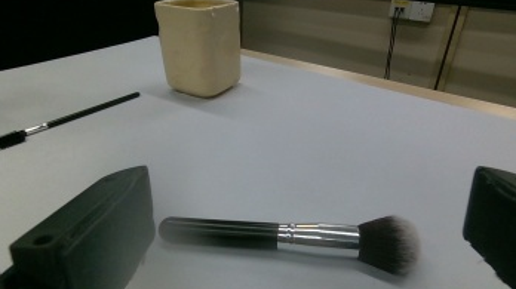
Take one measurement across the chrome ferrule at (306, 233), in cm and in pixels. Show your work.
Physical size ≈ 5.0 cm
Endpoints: (278, 231), (357, 237)
Apparent size = √((357 − 278)² + (237 − 231)²) = 79 px
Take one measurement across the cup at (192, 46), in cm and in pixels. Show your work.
Physical size ≈ 9.5 cm
Endpoints: (162, 48), (239, 44)
Apparent size = √((239 − 162)² + (48 − 44)²) = 77 px
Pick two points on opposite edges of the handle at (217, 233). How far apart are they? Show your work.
Physical size ≈ 1.6 cm
Endpoints: (217, 244), (219, 219)
Apparent size = √((219 − 217)² + (244 − 219)²) = 25 px
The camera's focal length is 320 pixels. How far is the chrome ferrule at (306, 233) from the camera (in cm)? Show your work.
Distance from the camera = focal length × physical size ÷ apparent size = 320 × 5.0 ÷ 79 = 20.3 cm
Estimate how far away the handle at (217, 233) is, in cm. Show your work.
Distance from the camera = focal length × physical size ÷ apparent size = 320 × 1.6 ÷ 25 = 20.5 cm
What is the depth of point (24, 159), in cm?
29.2
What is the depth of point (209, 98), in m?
0.415
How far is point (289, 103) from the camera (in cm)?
40.9
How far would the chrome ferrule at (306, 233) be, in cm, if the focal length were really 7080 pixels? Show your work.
Distance from the camera = focal length × physical size ÷ apparent size = 7080 × 5.0 ÷ 79 = 448.1 cm
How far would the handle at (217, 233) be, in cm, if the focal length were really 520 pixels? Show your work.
Distance from the camera = focal length × physical size ÷ apparent size = 520 × 1.6 ÷ 25 = 33.3 cm
